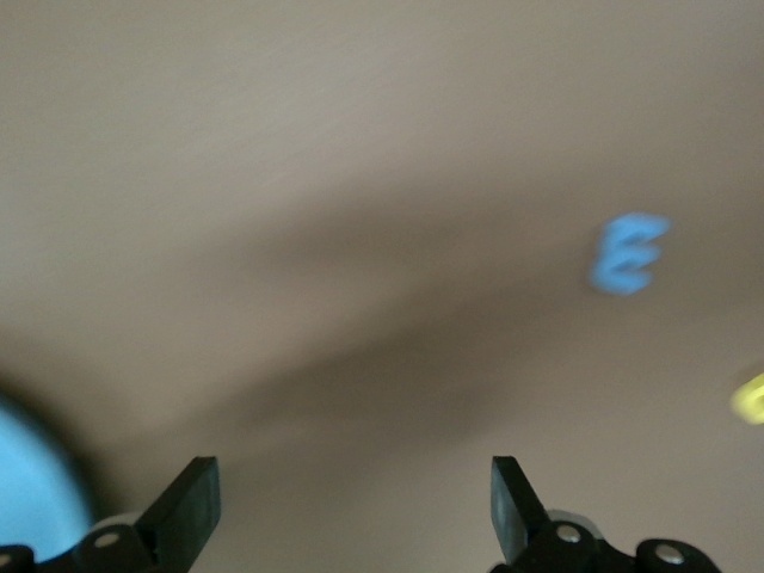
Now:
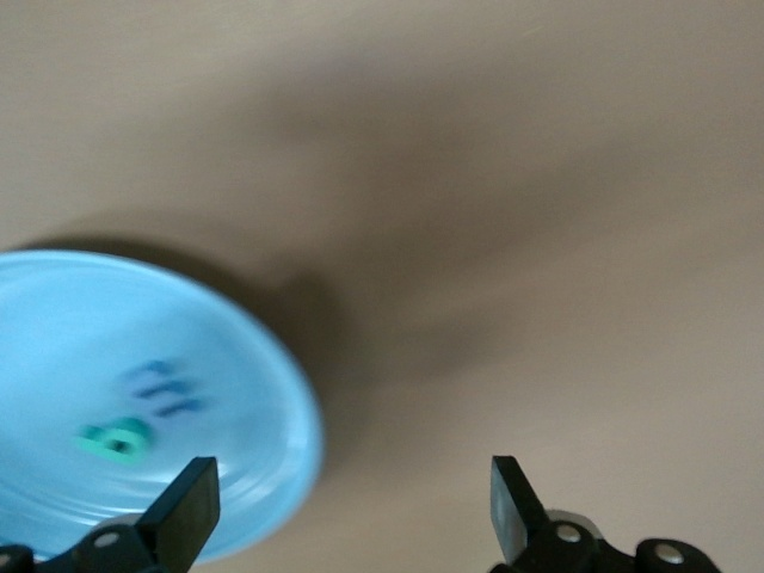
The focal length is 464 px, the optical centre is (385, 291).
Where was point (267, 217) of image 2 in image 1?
[53, 332]
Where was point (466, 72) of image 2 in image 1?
[220, 214]
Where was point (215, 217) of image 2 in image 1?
[2, 331]
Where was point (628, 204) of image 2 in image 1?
[391, 326]
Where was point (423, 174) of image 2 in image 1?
[193, 297]
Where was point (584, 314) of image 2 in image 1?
[371, 428]
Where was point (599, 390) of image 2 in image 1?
[405, 507]
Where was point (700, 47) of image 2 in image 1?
[423, 197]
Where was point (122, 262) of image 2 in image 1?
out of view
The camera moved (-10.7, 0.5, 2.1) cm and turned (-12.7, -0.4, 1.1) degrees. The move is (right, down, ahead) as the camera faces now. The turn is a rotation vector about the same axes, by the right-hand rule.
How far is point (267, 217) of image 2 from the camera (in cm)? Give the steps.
In image 1: (53, 332)
Lens distortion: small
With the camera's turn undone = (53, 332) rotated by (12.7, 0.4, -1.1) degrees = (57, 235)
Parallax in x = 57 - 267 = -210 px
Pixels from centre = 57 - 385 = -328 px
Depth = (focal length · move right - pixels from centre · move ahead) / parallax = (464 · (-10.7) - (-328) · 2.1) / (-210) = (-4964.8 - (-688.8)) / (-210) = -4276 / (-210) = 20.4 cm
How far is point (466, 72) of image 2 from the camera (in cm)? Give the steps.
In image 1: (220, 214)
Lens distortion: small
With the camera's turn undone = (220, 214) rotated by (12.7, 0.4, -1.1) degrees = (211, 106)
Parallax in x = 211 - 466 = -255 px
Pixels from centre = 211 - 385 = -174 px
Depth = (focal length · move right - pixels from centre · move ahead) / parallax = (464 · (-10.7) - (-174) · 2.1) / (-255) = (-4964.8 - (-365.4)) / (-255) = -4599.4 / (-255) = 18.0 cm
